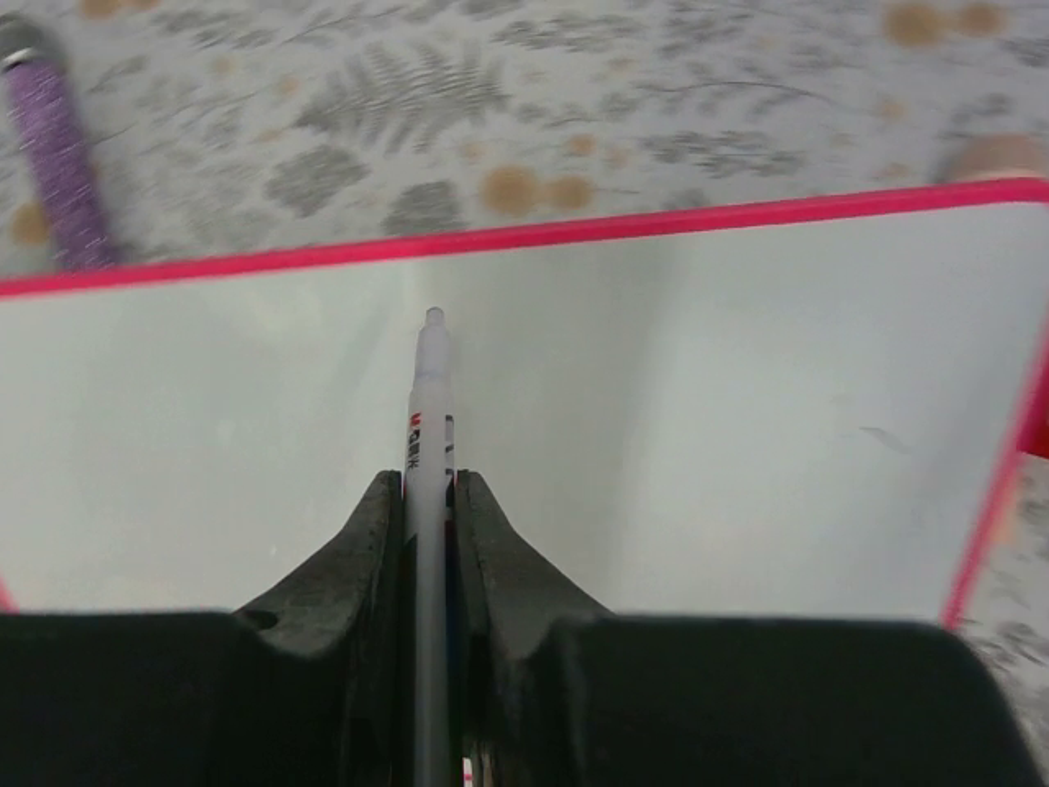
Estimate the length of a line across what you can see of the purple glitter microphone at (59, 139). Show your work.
Physical size ≈ 4.3 cm
Edges: (23, 151), (81, 132)
Size in pixels = √((81 − 23)² + (151 − 132)²) = 61 px
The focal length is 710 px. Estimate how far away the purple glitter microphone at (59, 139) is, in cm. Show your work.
Distance = focal length × physical size ÷ size in pixels = 710 × 4.3 ÷ 61 = 50.0 cm
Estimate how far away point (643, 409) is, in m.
0.237
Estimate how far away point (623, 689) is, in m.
0.029
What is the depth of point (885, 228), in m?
0.205
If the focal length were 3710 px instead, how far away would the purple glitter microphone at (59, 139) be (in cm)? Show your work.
Distance = focal length × physical size ÷ size in pixels = 3710 × 4.3 ÷ 61 = 261.5 cm
